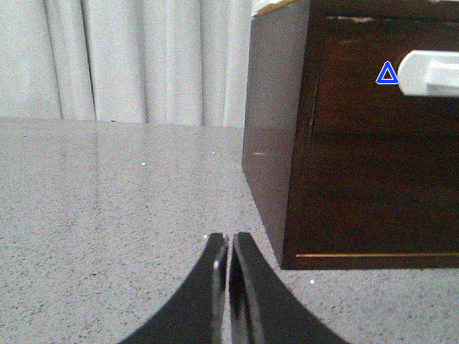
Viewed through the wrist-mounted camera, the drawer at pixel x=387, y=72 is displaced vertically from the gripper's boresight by 4 centimetres up.
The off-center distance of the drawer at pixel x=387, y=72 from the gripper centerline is 11 centimetres right.
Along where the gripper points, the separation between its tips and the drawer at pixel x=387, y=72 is 16 centimetres.
